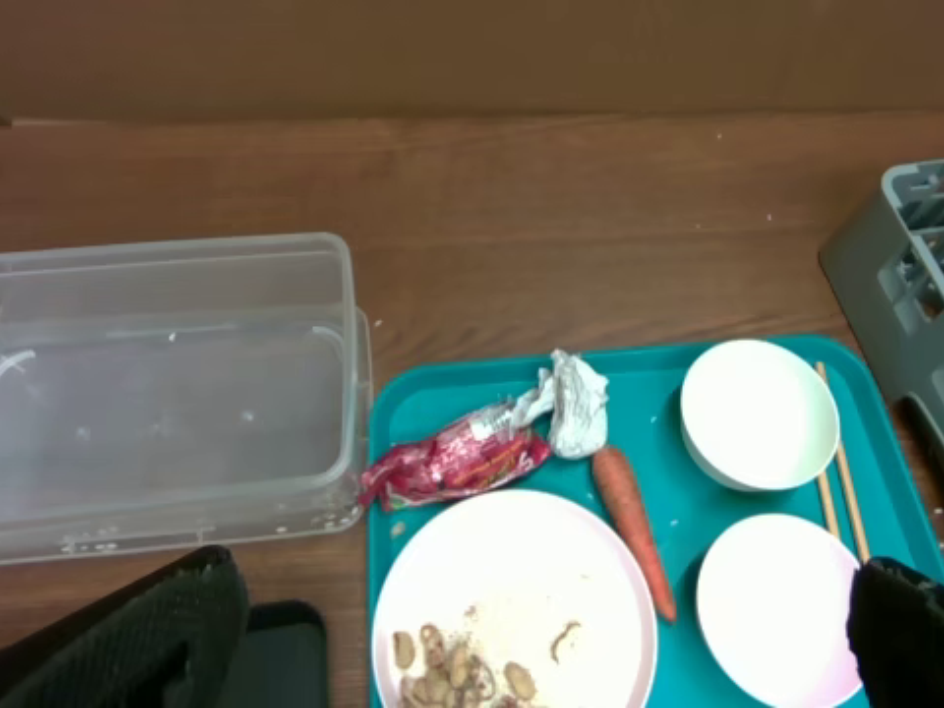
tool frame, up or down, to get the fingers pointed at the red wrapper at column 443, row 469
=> Down
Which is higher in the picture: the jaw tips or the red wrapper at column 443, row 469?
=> The red wrapper at column 443, row 469
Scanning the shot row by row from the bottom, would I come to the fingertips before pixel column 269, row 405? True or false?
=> True
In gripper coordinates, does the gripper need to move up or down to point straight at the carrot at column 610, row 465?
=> Down
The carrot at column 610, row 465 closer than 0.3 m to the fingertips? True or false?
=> False
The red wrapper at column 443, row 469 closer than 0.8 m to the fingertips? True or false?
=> True
